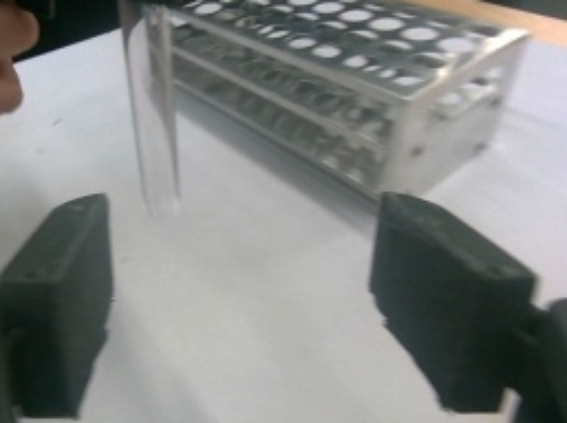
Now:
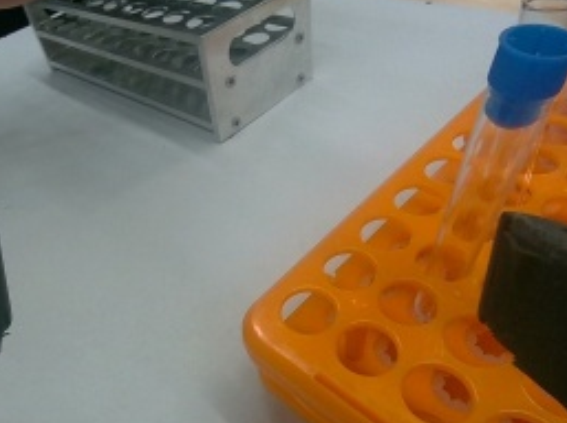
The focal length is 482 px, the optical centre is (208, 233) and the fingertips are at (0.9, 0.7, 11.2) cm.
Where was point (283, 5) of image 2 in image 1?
[493, 64]
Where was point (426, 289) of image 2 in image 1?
out of view
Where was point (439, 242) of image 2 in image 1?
out of view
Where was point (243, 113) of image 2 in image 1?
[417, 186]
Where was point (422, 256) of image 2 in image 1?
out of view
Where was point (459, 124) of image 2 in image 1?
out of view
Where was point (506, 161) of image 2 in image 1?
out of view
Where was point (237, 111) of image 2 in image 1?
[412, 183]
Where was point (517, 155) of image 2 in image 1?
out of view
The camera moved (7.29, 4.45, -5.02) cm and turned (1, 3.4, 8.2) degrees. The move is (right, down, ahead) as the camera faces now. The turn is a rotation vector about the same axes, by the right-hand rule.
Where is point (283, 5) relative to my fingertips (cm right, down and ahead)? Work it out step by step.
Match in image 1: (493, 64)
Lens distortion: small
Corrected for the turn = (493, 64) rotated by (-1, -3.4, -8.2) degrees = (429, 43)
Shift in x = 429 − 283 = 146 px
Pixels from centre = 429 − 208 = 221 px
Depth = (focal length × move right − pixels from centre × move ahead) ÷ shift = (482 × 7.29 − 221 × (-5.02)) ÷ 146 = (3513.78 − (-1109.42)) ÷ 146 = 4623.2 ÷ 146 = 31.7 cm
Right of the camera ≈ 4.9 cm
Down from the camera ≈ -15.1 cm
From the fingertips = (right, down, depth) − fingertips = (4.9, -15.1, 31.7) − (0.9, 0.7, 11.2) = (4.0, -15.8, 20.5) cm
Between the fingers? no
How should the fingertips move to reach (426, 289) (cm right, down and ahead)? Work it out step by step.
Match in image 1: out of view, so can't triangulate
Estimated depth ≈ 15.7 cm
Right of the camera = (x − centre x) × depth ÷ focal length = (426 − 208) × 15.7 ÷ 482 = 7.1 cm
Down from the camera = (y − centre y) × depth ÷ focal length = (289 − 233) × 15.7 ÷ 482 = 1.8 cm
From the fingertips = (right, down, depth) − fingertips = (7.1, 1.8, 15.7) − (0.9, 0.7, 11.2) = (6.2, 1.1, 4.5) cm
Between the fingers? no
